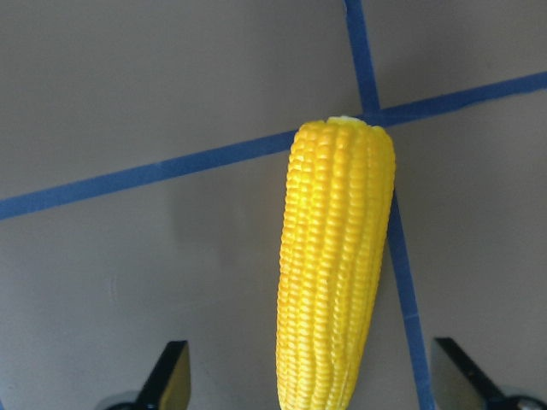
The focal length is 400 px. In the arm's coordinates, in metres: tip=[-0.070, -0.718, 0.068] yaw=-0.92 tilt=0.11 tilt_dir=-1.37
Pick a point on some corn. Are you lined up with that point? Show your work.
Corn: pixel (340, 174)
Spot straight below the gripper: (297, 321)
Gap right in the image: about 0.018 m
Gap up in the image: about 0.069 m
Image right, in the arm's axes = (cos(yaw), sin(yaw)) = (cos(-0.92), sin(-0.92)) = (0.606, -0.796)
Image up, in the arm's axes = (-sin(yaw), cos(yaw)) = (0.796, 0.606)
Move = gap right * image right + gap up * image up = 0.018 * (0.606, -0.796) + 0.069 * (0.796, 0.606) = (0.066, 0.027) m
New position = tip + move = (-0.070, -0.718) + (0.066, 0.027) = (-0.004, -0.691) m
Distance to move = sqrt(0.066^2 + 0.027^2) = 0.071 m
Lined up (within 0.02 m)? 0.071 >= 0.02, so no
